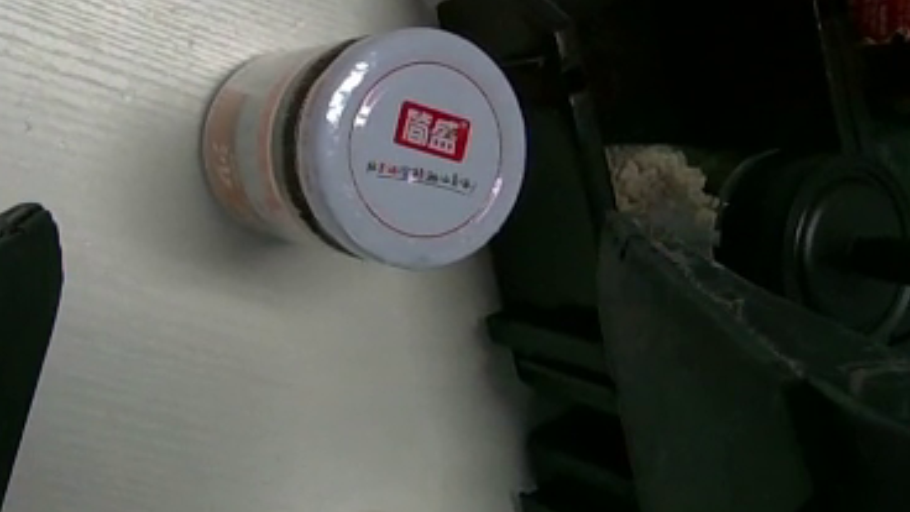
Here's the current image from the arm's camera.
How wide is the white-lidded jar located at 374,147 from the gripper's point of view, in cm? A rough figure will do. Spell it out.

Six centimetres

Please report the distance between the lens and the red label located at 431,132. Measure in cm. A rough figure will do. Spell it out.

Twenty-four centimetres

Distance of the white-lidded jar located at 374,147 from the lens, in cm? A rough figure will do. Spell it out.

Twenty-four centimetres

